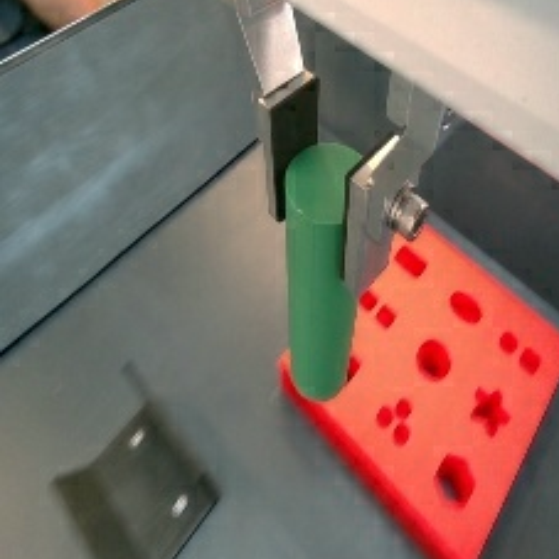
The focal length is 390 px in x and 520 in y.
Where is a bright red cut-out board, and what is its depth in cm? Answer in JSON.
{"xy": [454, 378], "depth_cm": 40.0}
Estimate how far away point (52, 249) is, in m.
0.48
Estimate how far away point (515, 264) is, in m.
0.50
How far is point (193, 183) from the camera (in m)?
0.57
